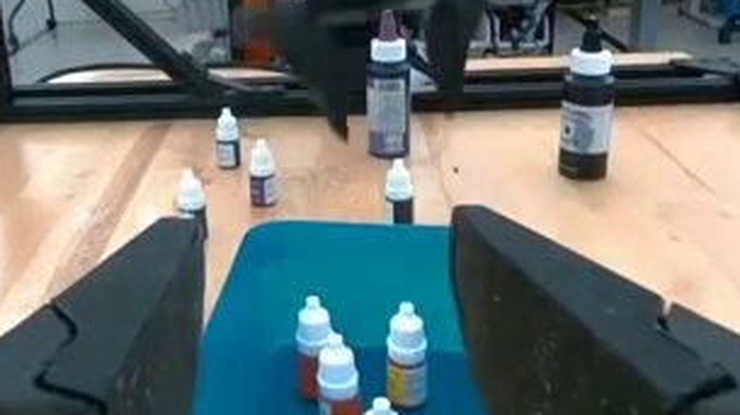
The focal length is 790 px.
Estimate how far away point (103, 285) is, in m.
0.078
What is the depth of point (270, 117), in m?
0.802
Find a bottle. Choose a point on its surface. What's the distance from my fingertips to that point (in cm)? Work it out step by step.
Where the fingertips would meet: pixel (336, 234), depth: about 10.9 cm
Bottle: pixel (585, 83), depth: about 58.6 cm
Forward = object depth - fingertip depth = 58.6 - 10.9 = 47.7 cm
Right of the fingertips: about 23.3 cm
Down from the fingertips: about -3.1 cm
Distance = sqrt(forward^2 + right^2 + down^2) = sqrt(47.7^2 + 23.3^2 + (-3.1)^2) = 53.2 cm
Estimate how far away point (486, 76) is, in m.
0.837
